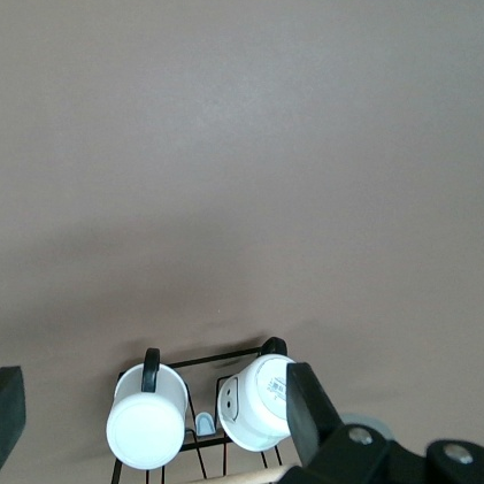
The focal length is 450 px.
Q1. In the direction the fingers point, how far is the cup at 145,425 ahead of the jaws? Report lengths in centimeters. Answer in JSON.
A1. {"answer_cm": 28.7}

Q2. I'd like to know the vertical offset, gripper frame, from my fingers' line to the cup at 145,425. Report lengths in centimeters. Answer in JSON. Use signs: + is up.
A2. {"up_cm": -20.5}

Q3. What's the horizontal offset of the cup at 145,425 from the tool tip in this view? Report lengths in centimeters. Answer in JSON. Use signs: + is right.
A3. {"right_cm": -2.9}

